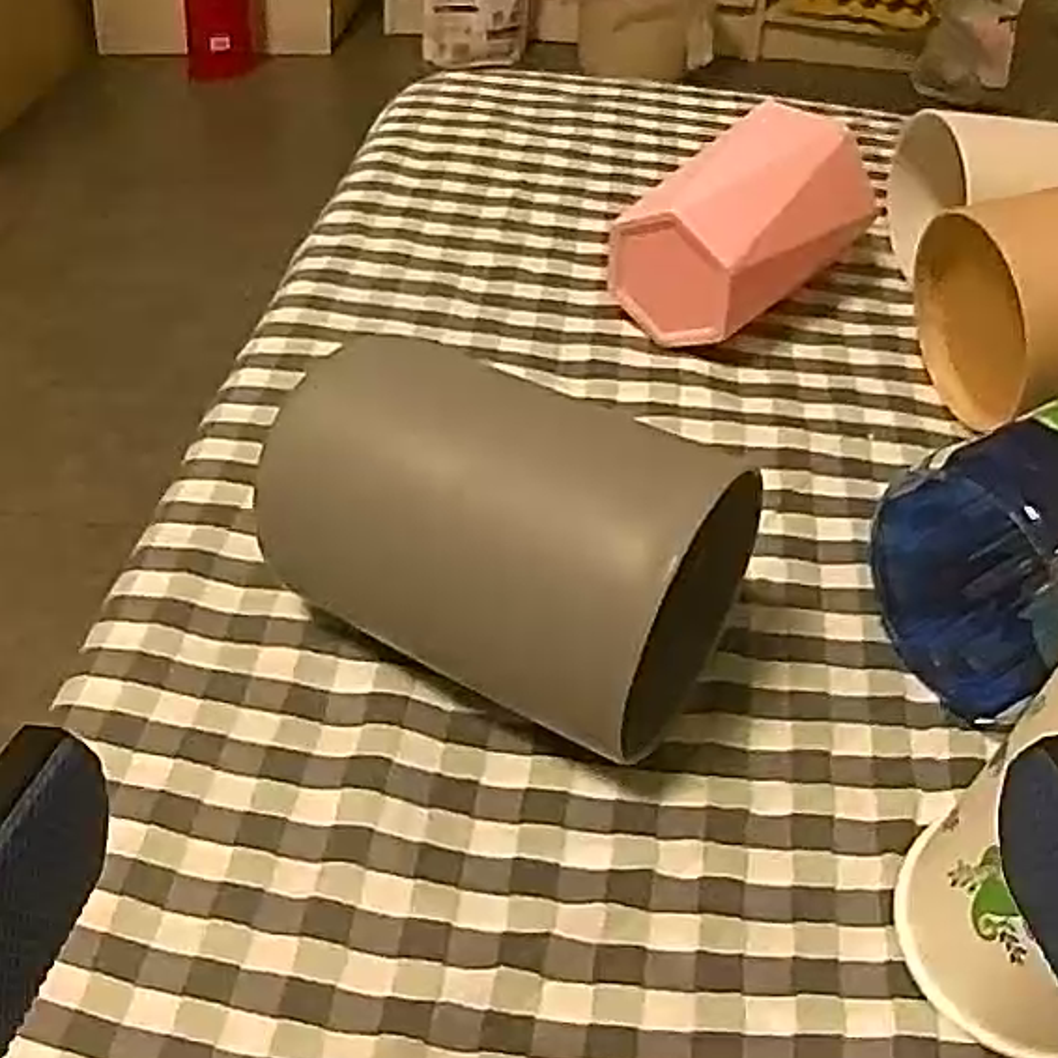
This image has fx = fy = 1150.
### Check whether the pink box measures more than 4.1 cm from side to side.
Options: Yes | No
Yes

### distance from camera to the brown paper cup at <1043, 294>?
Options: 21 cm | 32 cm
32 cm

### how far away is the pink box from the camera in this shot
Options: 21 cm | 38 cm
38 cm

